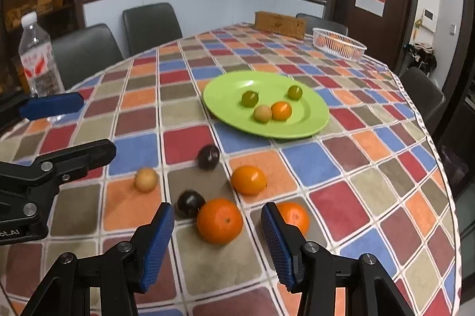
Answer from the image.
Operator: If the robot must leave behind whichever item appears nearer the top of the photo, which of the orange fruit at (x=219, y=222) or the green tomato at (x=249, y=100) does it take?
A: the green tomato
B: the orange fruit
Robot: B
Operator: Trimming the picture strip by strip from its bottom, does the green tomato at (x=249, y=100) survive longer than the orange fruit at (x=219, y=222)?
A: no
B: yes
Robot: B
